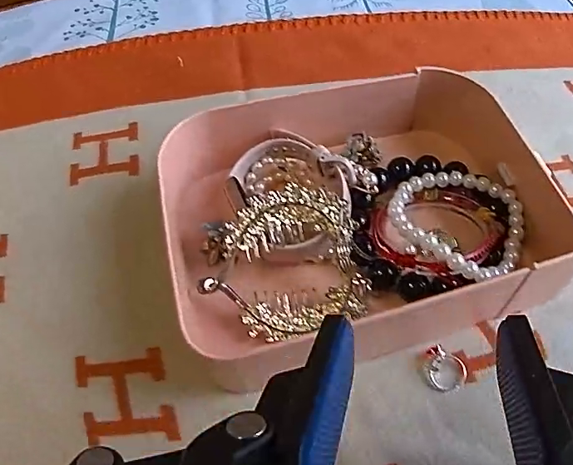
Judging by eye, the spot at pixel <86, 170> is 12 inches from the camera.
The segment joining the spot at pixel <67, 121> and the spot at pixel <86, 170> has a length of 2 inches.
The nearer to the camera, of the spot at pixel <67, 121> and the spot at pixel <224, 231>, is the spot at pixel <224, 231>.
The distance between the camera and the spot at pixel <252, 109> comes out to 10 inches.
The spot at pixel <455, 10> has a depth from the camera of 15 inches.
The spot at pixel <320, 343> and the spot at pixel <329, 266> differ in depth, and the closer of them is the spot at pixel <320, 343>.
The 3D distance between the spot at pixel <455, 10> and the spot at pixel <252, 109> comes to 9 inches.
